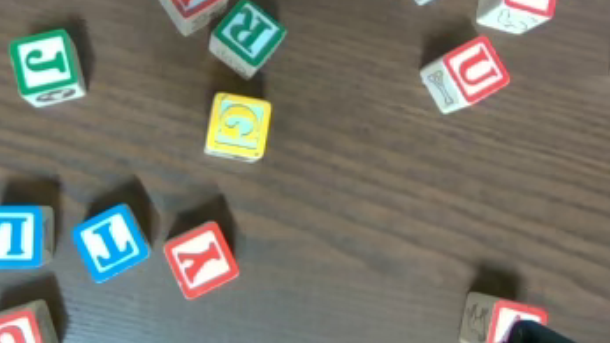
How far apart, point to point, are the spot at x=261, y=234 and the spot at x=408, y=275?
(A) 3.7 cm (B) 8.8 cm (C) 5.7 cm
B

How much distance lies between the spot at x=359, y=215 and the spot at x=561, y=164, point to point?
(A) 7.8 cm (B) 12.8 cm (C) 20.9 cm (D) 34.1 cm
B

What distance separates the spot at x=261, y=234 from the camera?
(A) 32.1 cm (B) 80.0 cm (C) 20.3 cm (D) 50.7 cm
A

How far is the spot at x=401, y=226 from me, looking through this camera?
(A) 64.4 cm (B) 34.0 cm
B

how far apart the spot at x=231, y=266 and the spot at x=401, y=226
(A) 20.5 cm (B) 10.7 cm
B

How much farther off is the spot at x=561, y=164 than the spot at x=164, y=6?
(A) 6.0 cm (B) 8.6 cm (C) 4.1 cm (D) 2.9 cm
A

